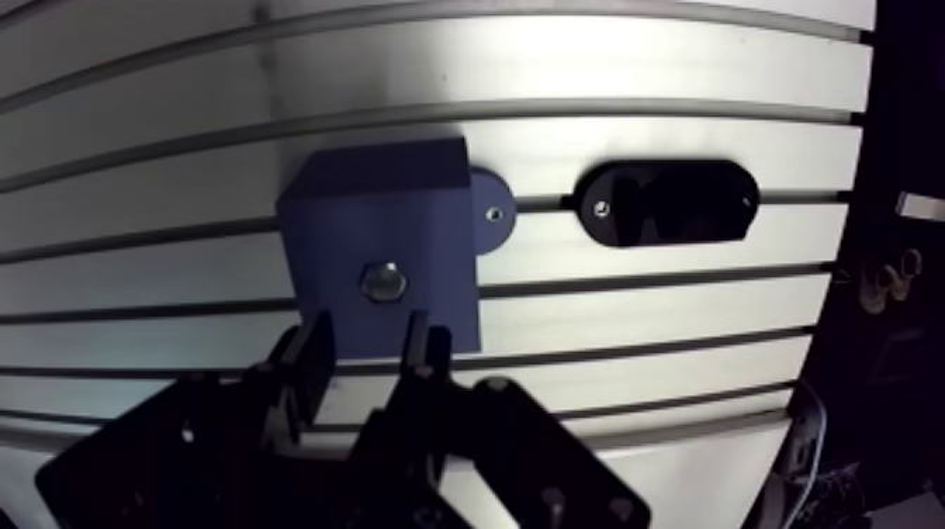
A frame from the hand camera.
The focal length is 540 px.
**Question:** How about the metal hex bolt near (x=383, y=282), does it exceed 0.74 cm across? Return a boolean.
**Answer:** True

